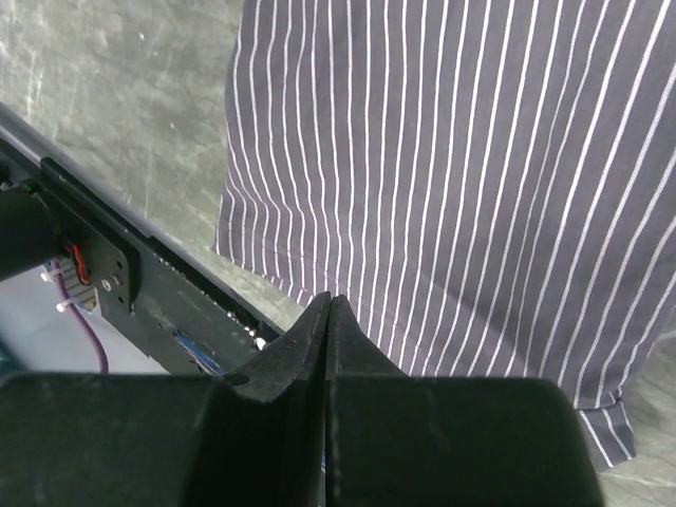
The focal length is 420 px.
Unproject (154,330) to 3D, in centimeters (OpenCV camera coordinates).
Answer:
(-15.4, 6.4, 33.3)

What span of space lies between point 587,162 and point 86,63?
269mm

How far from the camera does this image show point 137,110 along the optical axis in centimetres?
23.6

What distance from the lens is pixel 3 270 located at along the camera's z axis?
298mm

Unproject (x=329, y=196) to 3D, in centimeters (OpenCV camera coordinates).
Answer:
(-0.8, -2.5, 18.8)

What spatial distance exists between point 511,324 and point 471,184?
0.060m

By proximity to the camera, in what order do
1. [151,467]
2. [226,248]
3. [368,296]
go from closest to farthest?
[151,467] → [368,296] → [226,248]

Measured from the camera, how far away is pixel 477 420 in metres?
0.032

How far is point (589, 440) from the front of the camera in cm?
16.5

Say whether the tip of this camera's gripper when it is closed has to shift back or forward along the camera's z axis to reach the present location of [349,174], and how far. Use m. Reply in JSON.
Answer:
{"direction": "forward", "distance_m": 0.028}

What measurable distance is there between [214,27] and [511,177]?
0.142 metres

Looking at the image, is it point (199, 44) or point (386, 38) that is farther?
point (199, 44)

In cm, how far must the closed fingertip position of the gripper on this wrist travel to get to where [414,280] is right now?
4.9

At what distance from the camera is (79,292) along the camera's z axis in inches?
15.05

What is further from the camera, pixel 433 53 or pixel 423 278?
pixel 423 278

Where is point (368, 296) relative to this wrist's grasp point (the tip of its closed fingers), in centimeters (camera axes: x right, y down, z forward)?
(1.6, 0.3, 5.2)

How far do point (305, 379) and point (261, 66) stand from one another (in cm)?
14.8

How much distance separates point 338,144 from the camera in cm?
17.4

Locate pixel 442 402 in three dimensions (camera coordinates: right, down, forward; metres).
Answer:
(0.008, 0.012, 0.032)

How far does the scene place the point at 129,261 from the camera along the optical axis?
0.298 m

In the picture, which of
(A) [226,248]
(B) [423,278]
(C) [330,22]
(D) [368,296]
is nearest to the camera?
(C) [330,22]

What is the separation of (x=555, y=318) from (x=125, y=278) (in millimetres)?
289

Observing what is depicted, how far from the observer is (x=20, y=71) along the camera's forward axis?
0.939ft

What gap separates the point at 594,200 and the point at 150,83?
216 millimetres

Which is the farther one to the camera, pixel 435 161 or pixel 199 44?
pixel 199 44

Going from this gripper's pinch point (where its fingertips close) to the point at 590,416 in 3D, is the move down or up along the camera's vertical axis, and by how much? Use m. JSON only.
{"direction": "down", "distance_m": 0.047}

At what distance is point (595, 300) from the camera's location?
0.469 ft
